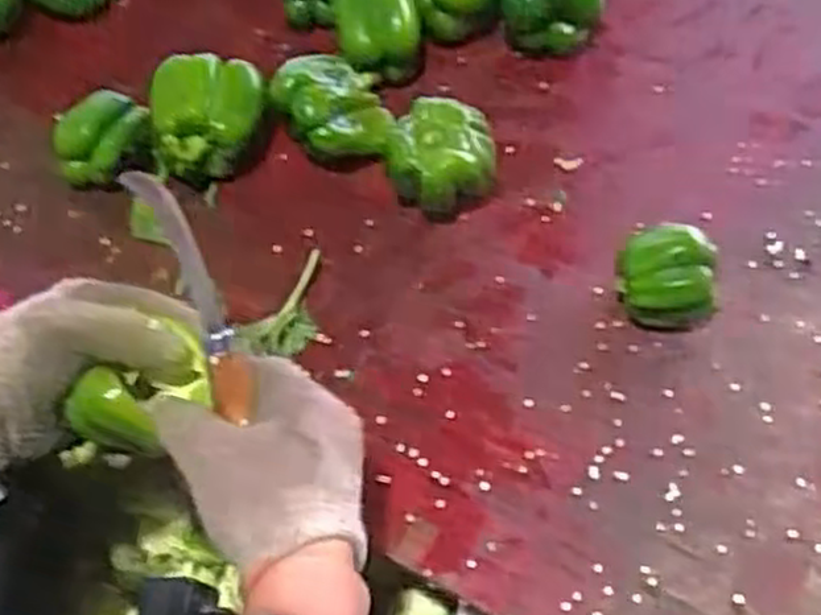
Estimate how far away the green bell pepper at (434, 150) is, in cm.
69.3
